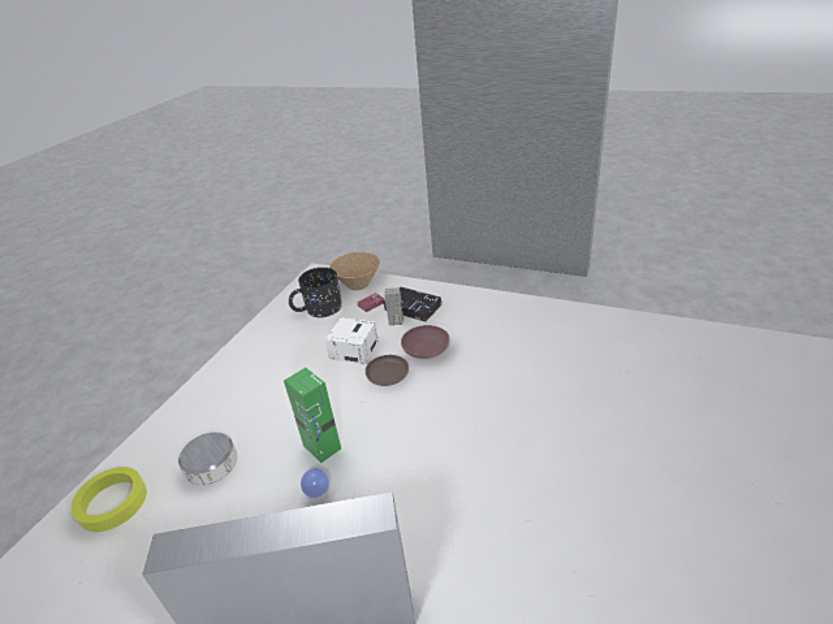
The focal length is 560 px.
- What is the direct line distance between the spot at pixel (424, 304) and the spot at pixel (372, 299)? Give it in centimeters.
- 12.7 centimetres
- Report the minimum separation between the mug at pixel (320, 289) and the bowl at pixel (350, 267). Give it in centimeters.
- 1.0 centimetres
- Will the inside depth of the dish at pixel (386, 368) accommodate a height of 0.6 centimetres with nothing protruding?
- Yes
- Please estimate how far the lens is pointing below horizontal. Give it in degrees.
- 35 degrees
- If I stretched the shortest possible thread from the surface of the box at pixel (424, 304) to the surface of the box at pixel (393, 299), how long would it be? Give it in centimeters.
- 0.9 centimetres
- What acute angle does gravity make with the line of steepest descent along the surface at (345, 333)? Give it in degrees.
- 90 degrees
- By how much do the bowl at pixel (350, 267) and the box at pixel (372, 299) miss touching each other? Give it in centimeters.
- 3.6 centimetres
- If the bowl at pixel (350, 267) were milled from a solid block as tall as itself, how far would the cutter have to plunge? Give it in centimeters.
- 4.8 centimetres
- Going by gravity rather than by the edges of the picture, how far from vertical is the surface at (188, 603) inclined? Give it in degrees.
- 0 degrees
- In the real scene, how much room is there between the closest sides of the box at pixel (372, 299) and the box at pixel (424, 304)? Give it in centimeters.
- 1.5 centimetres
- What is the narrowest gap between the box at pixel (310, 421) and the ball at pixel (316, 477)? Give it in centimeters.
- 3.2 centimetres
